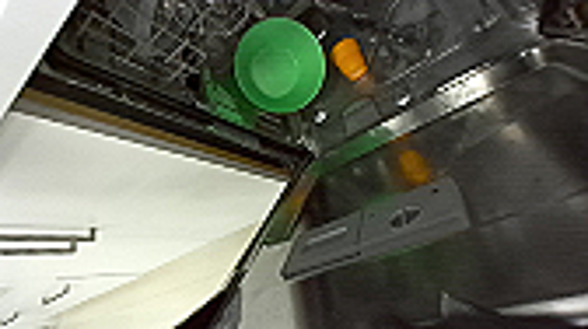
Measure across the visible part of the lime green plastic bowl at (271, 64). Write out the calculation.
Physical span ≈ 20.0 cm
Edge pixels: (236, 64), (323, 64)
Span in pixels = 323 - 236 = 87 px
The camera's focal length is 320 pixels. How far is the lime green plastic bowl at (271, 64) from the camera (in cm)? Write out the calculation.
Depth = focal length * physical span / span in pixels = 320 * 20.0 / 87 = 73.6 cm
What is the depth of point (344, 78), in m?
0.734
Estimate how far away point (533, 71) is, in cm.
48.0
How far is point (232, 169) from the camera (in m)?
0.749
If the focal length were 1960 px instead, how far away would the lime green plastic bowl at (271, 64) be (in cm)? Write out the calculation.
Depth = focal length * physical span / span in pixels = 1960 * 20.0 / 87 = 450.6 cm
